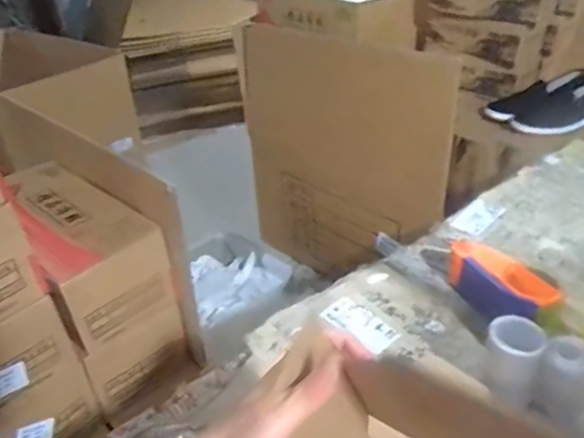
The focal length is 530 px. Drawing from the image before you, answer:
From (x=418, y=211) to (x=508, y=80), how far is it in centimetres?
70.6

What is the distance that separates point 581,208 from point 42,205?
2.837 feet

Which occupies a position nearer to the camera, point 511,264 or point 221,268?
point 511,264

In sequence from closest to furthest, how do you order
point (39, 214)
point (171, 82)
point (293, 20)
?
point (39, 214)
point (293, 20)
point (171, 82)

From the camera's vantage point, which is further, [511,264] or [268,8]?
[268,8]

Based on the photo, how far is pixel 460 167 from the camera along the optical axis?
1379 mm

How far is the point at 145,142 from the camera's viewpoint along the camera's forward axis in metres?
2.860

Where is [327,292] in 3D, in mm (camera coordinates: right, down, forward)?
(51, 105, 773)

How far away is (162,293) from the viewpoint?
25.57 inches

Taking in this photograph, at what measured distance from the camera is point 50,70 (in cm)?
210.0

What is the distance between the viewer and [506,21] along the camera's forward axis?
4.819 feet

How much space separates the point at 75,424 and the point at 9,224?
276 millimetres

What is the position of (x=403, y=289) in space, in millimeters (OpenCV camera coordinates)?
(159, 100, 765)

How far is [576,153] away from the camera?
114.0 centimetres

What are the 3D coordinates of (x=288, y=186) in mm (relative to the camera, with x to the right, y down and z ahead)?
(-9, -76, 1273)

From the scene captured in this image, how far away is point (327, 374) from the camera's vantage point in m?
0.311

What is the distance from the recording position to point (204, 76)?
8.949ft

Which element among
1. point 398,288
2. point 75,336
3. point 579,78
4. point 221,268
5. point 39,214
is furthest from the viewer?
point 579,78

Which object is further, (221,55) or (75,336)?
(221,55)

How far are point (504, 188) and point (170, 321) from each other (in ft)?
2.153

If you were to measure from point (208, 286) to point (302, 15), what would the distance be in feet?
2.085

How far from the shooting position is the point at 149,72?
250.9 centimetres

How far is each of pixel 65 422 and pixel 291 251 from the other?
2.366ft
